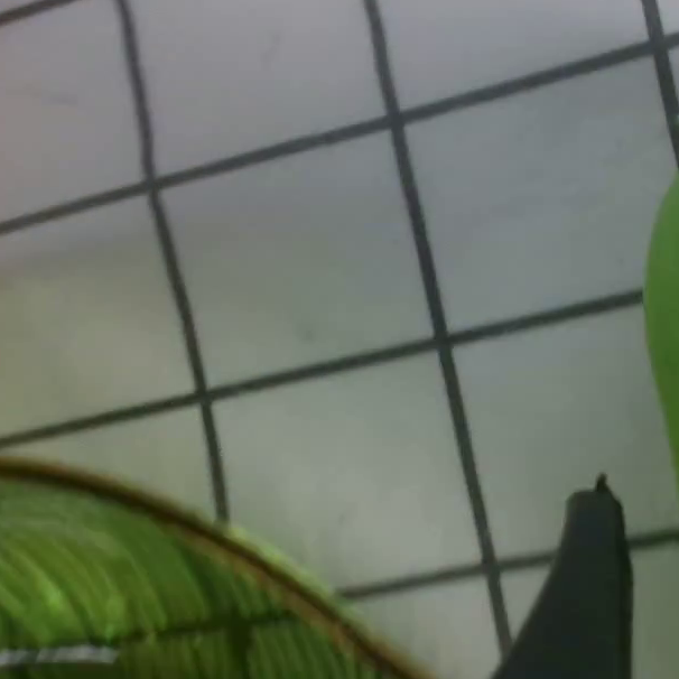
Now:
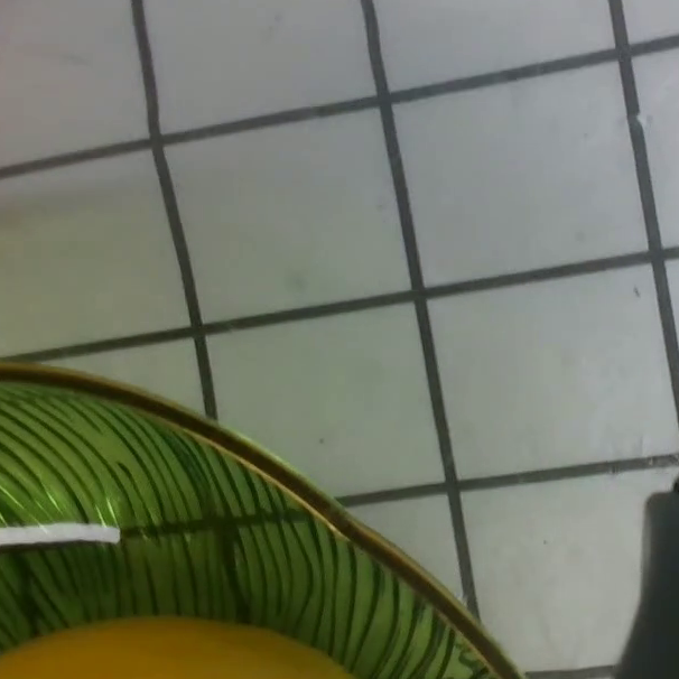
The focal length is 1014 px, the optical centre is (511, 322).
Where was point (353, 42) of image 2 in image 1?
[357, 60]
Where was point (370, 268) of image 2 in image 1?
[388, 314]
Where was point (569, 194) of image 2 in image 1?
[607, 211]
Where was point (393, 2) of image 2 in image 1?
[398, 13]
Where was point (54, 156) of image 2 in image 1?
[44, 210]
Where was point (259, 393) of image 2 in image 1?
[274, 457]
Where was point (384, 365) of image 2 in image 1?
[410, 418]
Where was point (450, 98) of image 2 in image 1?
[467, 113]
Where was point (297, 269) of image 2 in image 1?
[309, 316]
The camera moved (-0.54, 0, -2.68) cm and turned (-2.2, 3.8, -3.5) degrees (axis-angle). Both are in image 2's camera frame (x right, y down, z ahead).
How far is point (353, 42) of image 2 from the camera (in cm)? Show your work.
Same point in image 1: (357, 60)
Lens distortion: small
Without the rotation = (357, 60) rotated by (2.2, -3.8, 3.5) degrees = (303, 3)
Disparity in x = 303 - 353 = -50 px
Pixels from centre = 303 - 511 = -208 px
Depth = (focal length × move right - pixels from centre × move ahead) / disparity = (1014 × (-0.54) - (-208) × (-2.68)) / (-50) = (-547.56 - 557.44) / (-50) = -1105 / (-50) = 22.1 cm
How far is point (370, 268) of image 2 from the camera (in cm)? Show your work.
Same point in image 1: (388, 314)
Lens distortion: small
Without the rotation = (388, 314) rotated by (2.2, -3.8, 3.5) degrees = (321, 265)
Disparity in x = 321 - 370 = -49 px
Pixels from centre = 321 - 511 = -190 px
Depth = (focal length × move right - pixels from centre × move ahead) / disparity = (1014 × (-0.54) - (-190) × (-2.68)) / (-49) = (-547.56 - 509.2) / (-49) = -1056.76 / (-49) = 21.6 cm
